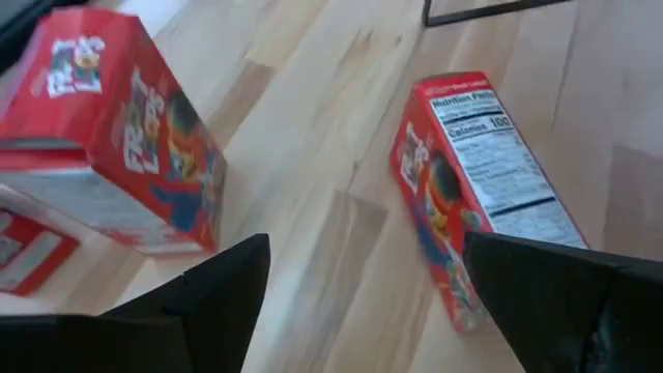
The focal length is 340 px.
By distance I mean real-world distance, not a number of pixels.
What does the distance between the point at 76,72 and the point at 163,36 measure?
0.228 m

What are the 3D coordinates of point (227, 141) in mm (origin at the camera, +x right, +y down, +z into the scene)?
(-81, -36, 253)

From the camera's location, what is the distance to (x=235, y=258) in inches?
3.36

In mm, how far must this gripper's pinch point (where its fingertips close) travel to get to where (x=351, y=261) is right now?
103

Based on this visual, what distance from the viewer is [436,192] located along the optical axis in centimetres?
17.5

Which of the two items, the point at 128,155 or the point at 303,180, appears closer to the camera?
the point at 128,155

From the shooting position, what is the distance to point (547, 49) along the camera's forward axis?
0.936 feet

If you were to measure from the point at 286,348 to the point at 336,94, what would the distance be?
0.613 ft

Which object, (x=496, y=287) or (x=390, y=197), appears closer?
(x=496, y=287)

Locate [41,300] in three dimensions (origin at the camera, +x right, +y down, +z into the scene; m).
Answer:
(-0.180, 0.069, 0.205)

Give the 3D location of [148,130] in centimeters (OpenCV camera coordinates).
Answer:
(-7.9, -2.5, 14.2)

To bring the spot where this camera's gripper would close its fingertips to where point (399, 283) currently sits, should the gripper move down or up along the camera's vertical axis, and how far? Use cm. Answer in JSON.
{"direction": "down", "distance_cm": 3.7}

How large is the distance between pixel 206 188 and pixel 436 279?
0.148 m

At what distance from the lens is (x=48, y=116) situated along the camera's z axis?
0.107 meters

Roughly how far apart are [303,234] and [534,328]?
0.517 feet

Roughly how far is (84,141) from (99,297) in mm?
141

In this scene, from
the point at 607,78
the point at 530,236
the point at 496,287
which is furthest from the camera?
the point at 607,78

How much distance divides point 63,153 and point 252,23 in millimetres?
248

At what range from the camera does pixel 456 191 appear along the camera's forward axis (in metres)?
0.154

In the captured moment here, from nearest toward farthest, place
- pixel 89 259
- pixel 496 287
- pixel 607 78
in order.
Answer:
pixel 496 287, pixel 89 259, pixel 607 78

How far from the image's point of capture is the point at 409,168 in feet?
0.665

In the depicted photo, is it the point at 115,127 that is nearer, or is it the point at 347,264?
the point at 115,127

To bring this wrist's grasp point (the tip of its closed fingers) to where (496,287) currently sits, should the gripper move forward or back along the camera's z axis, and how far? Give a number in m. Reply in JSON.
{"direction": "back", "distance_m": 0.021}

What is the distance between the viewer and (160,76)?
155mm

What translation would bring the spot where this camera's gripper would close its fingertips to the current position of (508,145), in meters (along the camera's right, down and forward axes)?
(0.070, -0.039, 0.044)

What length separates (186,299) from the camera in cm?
6.5

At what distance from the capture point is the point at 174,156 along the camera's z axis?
164 millimetres
